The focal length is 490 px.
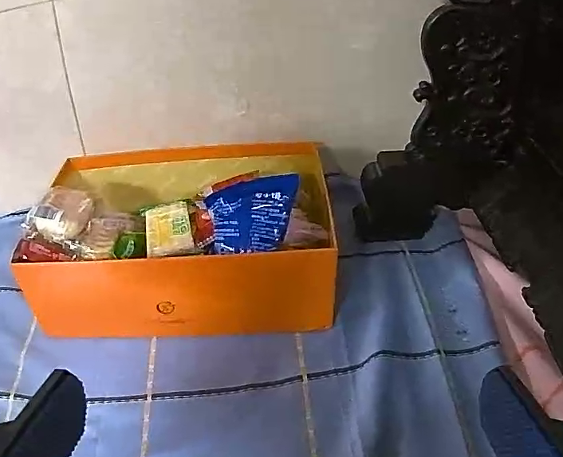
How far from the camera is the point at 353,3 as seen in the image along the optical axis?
0.52 m

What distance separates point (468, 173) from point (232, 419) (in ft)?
1.27

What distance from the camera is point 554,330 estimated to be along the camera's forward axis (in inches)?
15.99

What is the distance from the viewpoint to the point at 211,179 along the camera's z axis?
2.039ft

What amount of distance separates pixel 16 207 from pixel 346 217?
495mm

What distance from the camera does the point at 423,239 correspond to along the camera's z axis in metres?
0.61

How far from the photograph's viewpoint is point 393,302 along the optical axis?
0.53 metres

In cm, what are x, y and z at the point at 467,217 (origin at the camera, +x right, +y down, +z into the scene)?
(24.8, -1.5, 62.5)

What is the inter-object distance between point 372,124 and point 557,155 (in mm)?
241

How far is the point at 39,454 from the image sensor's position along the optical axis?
8.4cm

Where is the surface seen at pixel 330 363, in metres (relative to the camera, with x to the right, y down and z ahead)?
(0.048, 0.134, 0.475)

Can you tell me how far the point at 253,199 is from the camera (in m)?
0.46

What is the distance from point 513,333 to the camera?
485 mm

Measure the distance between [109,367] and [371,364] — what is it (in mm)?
266

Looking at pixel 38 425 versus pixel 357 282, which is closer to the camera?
pixel 38 425

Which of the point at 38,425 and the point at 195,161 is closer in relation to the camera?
the point at 38,425

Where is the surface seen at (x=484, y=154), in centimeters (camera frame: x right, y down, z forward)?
(24.2, -8.8, 55.0)

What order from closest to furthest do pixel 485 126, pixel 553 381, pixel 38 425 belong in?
pixel 38 425
pixel 553 381
pixel 485 126

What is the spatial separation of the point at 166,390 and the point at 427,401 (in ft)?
0.82

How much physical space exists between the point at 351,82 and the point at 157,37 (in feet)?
0.79

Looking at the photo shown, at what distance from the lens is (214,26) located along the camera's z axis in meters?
0.53

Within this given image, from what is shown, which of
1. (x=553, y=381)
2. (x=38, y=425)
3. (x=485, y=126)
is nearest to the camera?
(x=38, y=425)

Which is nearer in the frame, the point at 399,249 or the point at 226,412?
the point at 226,412
